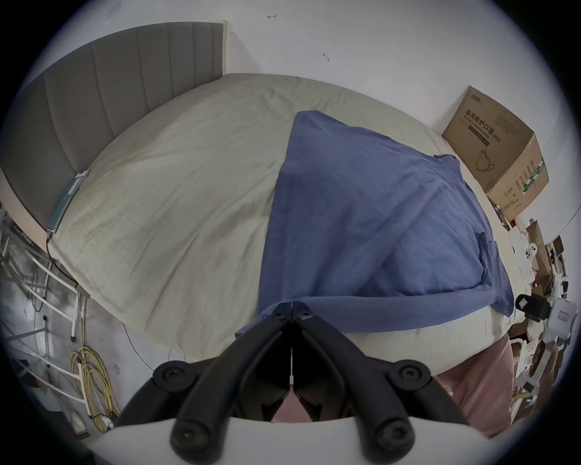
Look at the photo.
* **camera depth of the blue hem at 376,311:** 128 millimetres
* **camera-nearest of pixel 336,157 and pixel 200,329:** pixel 200,329
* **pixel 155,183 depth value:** 194 millimetres
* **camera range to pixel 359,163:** 277 millimetres
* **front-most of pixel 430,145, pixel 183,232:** pixel 183,232
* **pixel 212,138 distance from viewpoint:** 261 millimetres
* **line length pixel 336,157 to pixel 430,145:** 578 millimetres
